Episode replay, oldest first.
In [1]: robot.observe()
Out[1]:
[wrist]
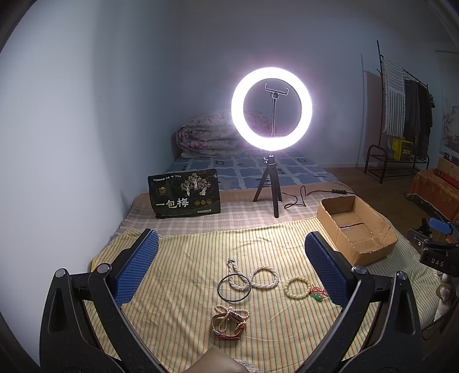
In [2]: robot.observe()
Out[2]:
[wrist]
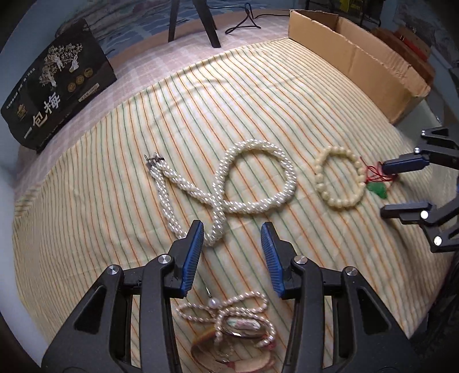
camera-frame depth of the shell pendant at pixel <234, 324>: 94 millimetres
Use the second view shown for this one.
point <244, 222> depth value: 128 millimetres
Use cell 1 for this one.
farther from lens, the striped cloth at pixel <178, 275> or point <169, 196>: point <169, 196>
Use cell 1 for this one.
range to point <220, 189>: 786 millimetres
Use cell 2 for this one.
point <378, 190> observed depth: 129 millimetres
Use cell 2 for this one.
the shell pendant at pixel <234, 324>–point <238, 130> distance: 161 millimetres
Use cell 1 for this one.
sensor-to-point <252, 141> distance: 518 millimetres
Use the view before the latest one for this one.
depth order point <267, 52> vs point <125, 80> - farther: point <267, 52>
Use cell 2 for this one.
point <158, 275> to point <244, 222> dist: 77 millimetres
